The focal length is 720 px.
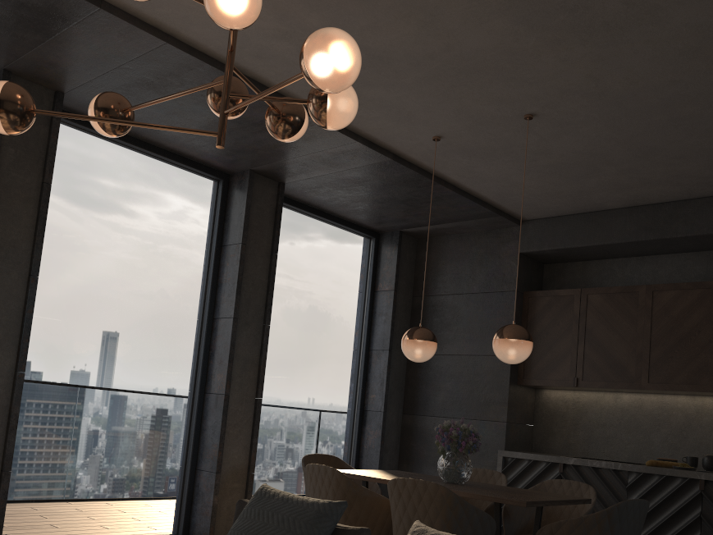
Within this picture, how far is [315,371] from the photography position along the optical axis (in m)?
6.68

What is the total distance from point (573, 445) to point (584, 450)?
107mm

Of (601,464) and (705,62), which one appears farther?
(601,464)

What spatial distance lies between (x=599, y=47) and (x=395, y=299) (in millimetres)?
3780

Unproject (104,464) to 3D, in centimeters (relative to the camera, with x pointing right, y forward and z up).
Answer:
(-180, 507, -140)

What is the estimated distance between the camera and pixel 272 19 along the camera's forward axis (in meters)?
3.80

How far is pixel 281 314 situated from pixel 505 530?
9.38 feet

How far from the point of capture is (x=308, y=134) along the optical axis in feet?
16.7

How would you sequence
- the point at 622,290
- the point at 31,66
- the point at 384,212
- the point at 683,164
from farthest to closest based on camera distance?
the point at 384,212 > the point at 622,290 > the point at 683,164 > the point at 31,66

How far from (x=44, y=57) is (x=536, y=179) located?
3470 millimetres

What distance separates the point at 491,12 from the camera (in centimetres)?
355

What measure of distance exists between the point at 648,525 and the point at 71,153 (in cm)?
497

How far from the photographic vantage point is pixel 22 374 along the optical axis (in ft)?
14.5

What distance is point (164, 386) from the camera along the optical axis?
549cm

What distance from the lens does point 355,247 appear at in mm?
7216

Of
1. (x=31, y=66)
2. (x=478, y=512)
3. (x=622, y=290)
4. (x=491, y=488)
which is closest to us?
(x=478, y=512)

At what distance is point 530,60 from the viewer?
3.94 m

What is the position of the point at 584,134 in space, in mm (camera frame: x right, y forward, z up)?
(1472, 4773, 848)

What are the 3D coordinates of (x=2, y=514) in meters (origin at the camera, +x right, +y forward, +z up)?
(-2.13, 4.25, -1.48)

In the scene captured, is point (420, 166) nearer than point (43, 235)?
No

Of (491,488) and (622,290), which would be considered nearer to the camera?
(491,488)

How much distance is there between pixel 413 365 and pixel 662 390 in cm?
241

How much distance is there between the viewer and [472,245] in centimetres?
704
